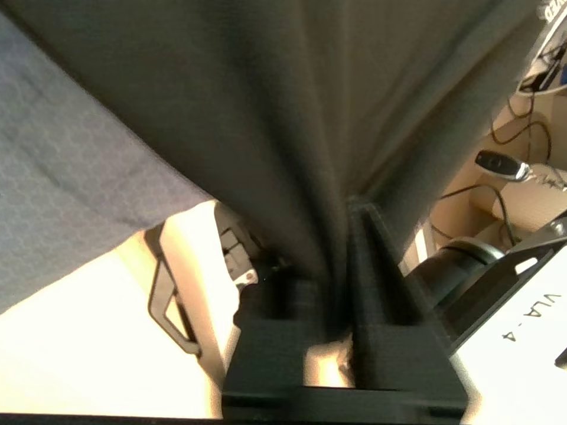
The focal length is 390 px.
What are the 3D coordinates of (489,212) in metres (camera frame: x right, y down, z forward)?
(0.632, 0.001, 1.164)

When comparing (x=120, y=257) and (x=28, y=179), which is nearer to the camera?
(x=28, y=179)

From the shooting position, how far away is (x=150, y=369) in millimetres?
624

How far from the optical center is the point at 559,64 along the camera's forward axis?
3.683 ft

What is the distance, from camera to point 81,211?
16.8cm

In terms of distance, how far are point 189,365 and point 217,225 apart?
0.263 m

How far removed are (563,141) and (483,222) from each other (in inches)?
14.28

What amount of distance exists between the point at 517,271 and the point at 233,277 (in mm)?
424

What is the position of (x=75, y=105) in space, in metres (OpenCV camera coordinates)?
(-0.076, -0.039, 0.141)

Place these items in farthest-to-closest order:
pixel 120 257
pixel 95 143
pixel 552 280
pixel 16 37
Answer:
1. pixel 120 257
2. pixel 552 280
3. pixel 95 143
4. pixel 16 37

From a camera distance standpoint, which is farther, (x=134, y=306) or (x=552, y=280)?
(x=134, y=306)

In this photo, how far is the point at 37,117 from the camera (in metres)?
0.136

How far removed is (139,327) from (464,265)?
473mm

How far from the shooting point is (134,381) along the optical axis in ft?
2.054

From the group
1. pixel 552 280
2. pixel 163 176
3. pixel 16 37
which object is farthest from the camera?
pixel 552 280

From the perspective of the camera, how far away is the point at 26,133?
136 millimetres

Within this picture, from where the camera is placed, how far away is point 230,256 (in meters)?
0.630

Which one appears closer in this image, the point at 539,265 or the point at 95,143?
the point at 95,143

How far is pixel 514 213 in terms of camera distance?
3.532ft

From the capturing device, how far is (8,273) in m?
0.170

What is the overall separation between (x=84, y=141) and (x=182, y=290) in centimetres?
46.7

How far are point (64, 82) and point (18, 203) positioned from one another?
0.050 meters

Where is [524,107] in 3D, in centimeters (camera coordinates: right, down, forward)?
(72.6, -31.8, 114.5)
